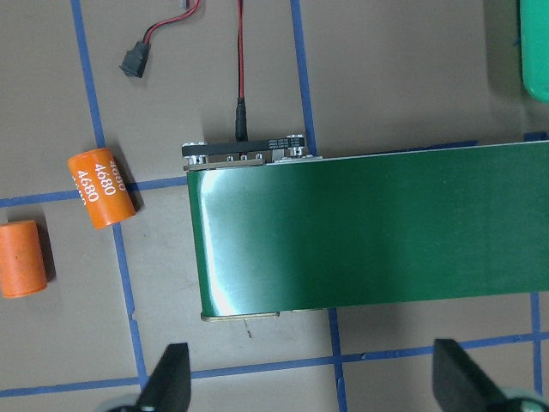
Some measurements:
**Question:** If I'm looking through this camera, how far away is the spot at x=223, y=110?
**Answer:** Maybe 45.0 centimetres.

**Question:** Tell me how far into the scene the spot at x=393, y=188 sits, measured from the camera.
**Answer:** I'd estimate 38.4 centimetres.

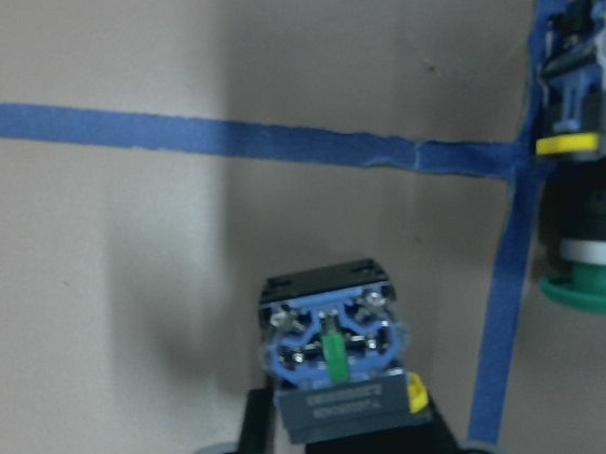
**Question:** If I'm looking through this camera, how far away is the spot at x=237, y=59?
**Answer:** Maybe 13.8 centimetres.

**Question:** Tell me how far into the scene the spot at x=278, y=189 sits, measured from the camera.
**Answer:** I'd estimate 14.3 centimetres.

